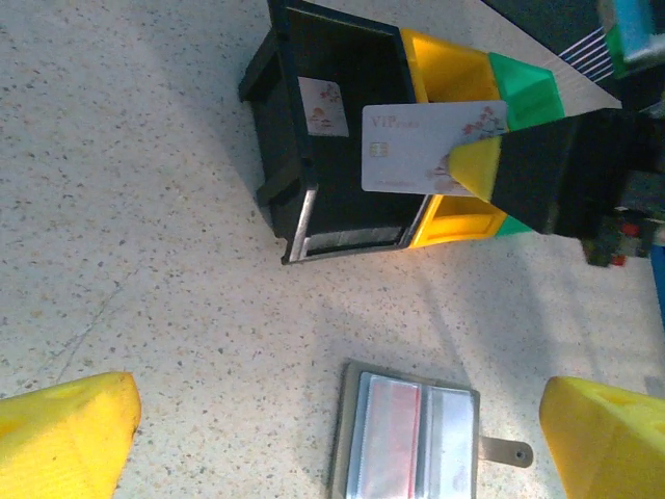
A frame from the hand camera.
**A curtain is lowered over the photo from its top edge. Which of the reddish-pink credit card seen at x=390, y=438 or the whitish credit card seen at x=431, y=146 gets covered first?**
the whitish credit card

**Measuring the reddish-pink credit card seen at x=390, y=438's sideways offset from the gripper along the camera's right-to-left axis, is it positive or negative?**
negative

